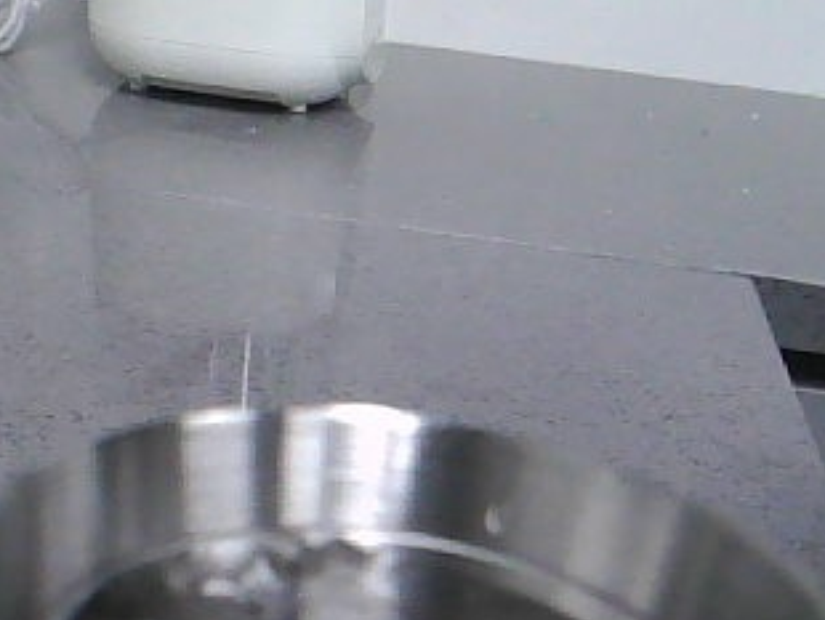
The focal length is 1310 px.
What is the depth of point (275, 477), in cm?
11.9
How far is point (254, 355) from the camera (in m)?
0.559
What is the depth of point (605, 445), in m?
0.516
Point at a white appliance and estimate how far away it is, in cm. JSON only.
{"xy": [219, 3], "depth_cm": 89.3}
